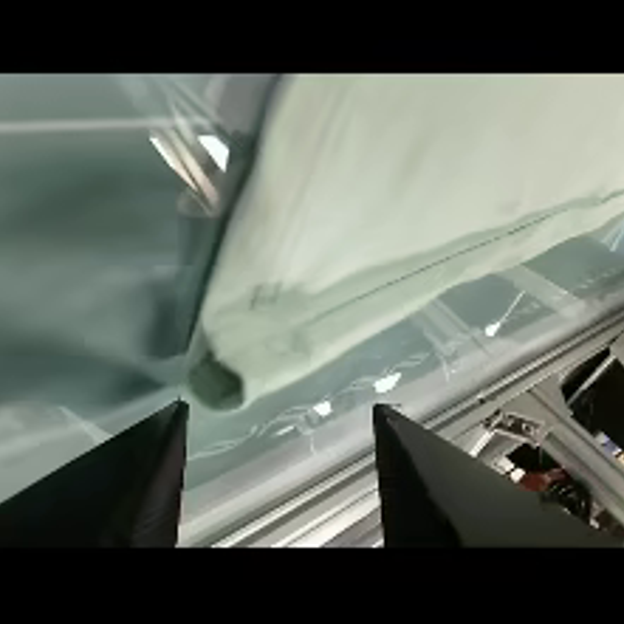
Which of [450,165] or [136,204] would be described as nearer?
[136,204]

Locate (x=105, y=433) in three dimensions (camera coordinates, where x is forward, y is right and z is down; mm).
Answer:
(169, -52, 31)

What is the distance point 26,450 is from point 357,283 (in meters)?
0.10

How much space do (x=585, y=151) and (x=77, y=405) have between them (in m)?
0.20

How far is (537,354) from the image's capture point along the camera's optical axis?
17.19 inches

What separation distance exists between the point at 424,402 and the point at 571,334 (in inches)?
6.57

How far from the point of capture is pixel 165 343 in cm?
16.0

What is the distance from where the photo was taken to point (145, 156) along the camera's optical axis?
0.390 feet

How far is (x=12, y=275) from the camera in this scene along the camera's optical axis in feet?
0.38

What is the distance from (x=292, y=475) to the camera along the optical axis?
0.28m

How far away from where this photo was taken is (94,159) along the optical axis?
11.2 cm

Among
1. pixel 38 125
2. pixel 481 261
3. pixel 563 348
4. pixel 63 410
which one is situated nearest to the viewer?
pixel 38 125

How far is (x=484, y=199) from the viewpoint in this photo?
225mm

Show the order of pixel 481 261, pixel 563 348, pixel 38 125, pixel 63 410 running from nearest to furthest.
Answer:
pixel 38 125, pixel 63 410, pixel 481 261, pixel 563 348

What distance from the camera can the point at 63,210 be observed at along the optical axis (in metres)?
0.12

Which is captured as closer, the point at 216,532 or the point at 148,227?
the point at 148,227

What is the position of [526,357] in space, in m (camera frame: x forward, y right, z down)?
(0.421, 0.132, 0.028)

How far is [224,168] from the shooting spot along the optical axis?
5.27 inches

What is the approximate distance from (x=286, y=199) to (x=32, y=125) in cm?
6.4

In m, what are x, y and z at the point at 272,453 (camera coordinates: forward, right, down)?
(0.253, -0.015, 0.053)

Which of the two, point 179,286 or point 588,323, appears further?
point 588,323

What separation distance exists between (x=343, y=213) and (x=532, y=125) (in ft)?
0.26

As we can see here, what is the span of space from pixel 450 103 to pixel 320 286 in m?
0.06
